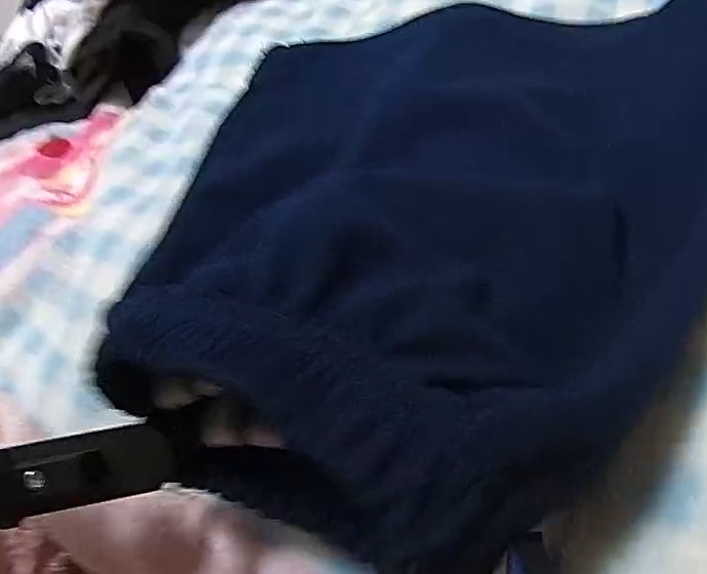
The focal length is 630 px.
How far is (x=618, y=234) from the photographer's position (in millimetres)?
160

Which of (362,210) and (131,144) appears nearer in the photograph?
(362,210)

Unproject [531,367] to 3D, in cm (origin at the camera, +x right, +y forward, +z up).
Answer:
(4.0, 13.7, -1.8)

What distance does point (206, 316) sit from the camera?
14.3cm

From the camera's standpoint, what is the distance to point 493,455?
107 mm

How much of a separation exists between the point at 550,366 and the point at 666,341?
2.8 cm

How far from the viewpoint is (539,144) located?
18.7 cm

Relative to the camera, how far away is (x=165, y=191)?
0.282m

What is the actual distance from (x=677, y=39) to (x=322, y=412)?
187mm

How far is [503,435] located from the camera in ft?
0.358

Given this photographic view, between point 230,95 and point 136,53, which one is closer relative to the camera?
point 230,95

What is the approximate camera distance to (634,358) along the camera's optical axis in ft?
0.418

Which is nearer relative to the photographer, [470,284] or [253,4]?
[470,284]

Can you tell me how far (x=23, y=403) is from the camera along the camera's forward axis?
0.255 m

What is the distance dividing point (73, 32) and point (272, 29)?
8.70 inches

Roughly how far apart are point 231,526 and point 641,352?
13.4 cm

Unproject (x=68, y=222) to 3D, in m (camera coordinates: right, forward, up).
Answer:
(-0.164, 0.335, 0.041)

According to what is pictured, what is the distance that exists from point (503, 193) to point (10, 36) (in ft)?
1.757

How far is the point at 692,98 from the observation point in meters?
0.180

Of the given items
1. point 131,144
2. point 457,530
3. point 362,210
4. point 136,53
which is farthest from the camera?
point 136,53

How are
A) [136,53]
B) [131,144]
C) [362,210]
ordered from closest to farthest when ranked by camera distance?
[362,210] < [131,144] < [136,53]

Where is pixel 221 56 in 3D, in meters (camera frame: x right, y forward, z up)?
(-0.091, 0.398, 0.155)

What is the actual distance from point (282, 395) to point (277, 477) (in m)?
0.032
